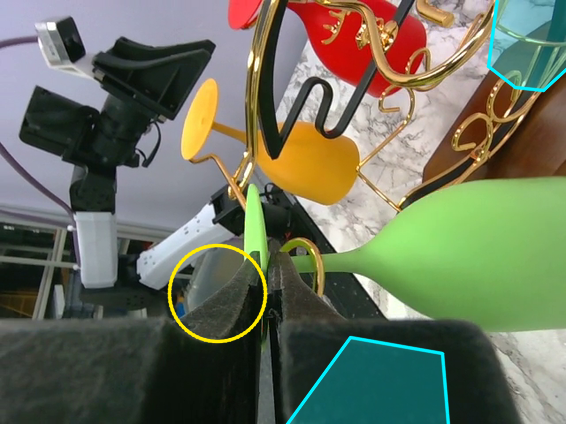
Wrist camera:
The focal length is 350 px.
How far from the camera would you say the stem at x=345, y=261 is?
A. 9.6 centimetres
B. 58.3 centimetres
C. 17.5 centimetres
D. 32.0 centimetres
C.
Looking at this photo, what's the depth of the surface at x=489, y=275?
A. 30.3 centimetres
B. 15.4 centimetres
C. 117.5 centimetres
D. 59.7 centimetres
B.
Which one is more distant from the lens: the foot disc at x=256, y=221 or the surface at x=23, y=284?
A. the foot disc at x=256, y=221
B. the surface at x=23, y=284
B.
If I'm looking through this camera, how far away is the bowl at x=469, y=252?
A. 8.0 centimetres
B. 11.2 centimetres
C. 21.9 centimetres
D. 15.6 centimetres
D.
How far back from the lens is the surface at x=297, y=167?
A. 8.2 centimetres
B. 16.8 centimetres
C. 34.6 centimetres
C.
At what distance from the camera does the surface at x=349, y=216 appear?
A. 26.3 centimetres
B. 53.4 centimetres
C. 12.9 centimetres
B.
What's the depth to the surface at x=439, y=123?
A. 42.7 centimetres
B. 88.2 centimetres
A.
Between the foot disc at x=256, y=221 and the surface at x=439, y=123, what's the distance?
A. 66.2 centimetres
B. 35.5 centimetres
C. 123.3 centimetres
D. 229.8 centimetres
B.
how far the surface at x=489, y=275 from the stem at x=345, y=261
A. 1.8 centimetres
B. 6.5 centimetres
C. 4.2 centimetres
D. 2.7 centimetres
B.
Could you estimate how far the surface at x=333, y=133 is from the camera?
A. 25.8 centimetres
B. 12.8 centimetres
A.
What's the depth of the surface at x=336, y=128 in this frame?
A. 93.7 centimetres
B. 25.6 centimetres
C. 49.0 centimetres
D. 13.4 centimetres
B.
